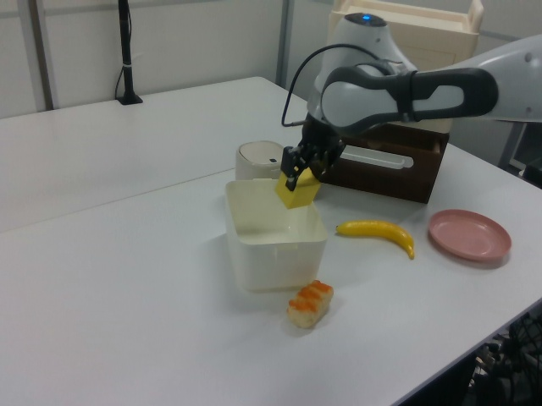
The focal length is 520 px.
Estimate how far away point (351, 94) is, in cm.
72.9
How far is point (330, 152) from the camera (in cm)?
104.2
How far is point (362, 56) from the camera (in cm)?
81.3
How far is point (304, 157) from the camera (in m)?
0.974
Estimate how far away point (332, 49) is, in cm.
83.2
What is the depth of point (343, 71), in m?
0.745
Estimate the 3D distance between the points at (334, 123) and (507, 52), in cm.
24.5
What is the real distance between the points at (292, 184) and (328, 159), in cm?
8.5
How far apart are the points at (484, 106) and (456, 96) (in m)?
0.036
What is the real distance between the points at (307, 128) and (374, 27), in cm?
21.8
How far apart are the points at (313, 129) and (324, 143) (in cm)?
3.3
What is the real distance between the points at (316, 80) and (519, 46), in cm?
34.4
